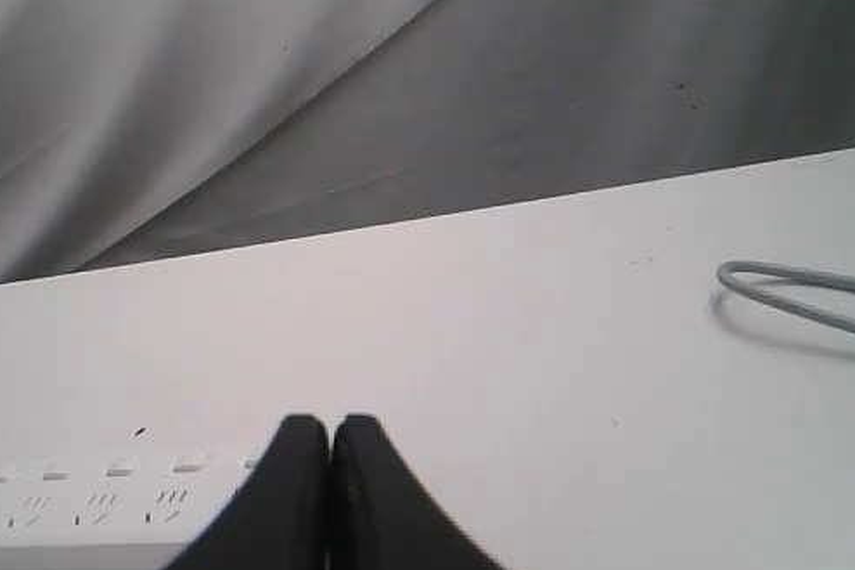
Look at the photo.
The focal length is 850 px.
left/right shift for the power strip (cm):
9.7 left
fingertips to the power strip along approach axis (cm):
25.6
